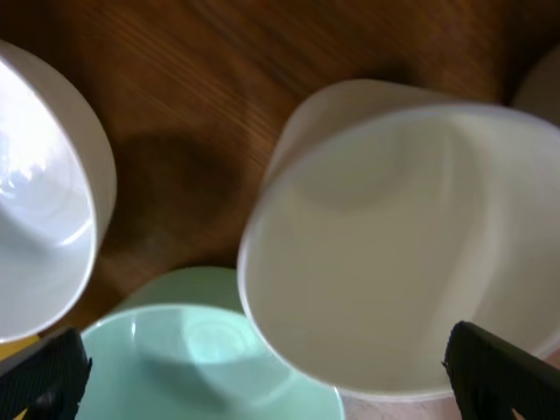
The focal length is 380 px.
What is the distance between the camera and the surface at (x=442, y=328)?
10.3 cm

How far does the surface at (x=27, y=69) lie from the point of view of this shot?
11.7 cm

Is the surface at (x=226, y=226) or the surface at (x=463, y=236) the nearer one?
the surface at (x=463, y=236)

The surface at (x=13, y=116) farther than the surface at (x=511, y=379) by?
8.1 cm

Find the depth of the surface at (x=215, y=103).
15.2 cm

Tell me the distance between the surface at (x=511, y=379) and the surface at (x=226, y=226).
12.4 cm

